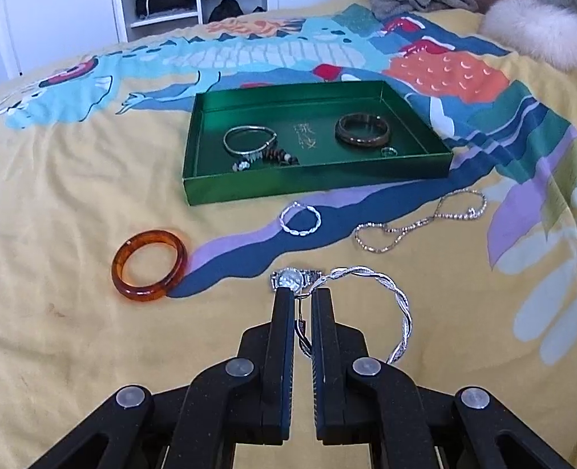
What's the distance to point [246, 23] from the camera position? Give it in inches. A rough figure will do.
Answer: 40 in.
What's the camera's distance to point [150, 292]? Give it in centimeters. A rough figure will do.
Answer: 28 cm.
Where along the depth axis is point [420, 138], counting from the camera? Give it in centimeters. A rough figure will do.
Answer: 43 cm.
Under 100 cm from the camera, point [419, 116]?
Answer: Yep.
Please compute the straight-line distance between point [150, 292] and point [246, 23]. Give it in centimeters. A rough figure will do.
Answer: 104 cm.
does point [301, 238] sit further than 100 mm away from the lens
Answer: Yep.
